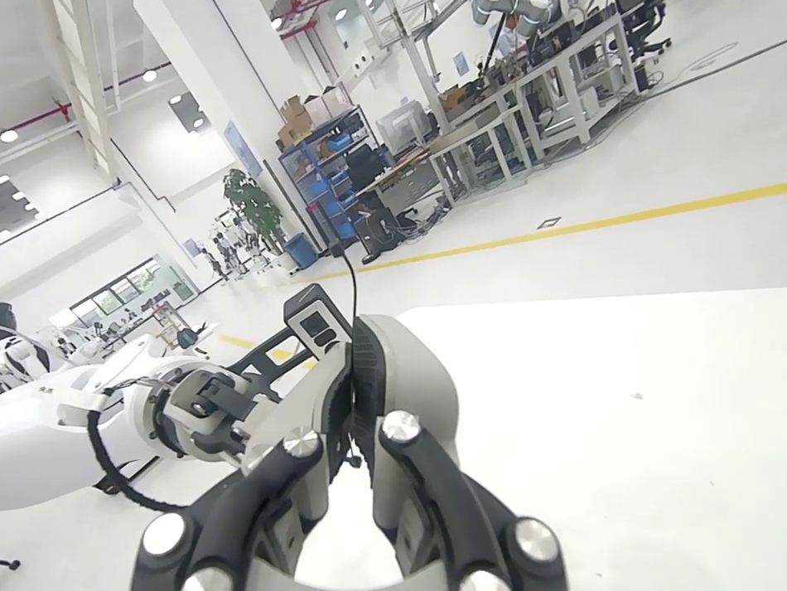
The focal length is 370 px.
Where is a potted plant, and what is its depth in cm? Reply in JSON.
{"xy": [249, 201], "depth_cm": 523.2}
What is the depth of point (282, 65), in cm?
439.2
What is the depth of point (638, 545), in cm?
27.3
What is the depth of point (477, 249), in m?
2.791
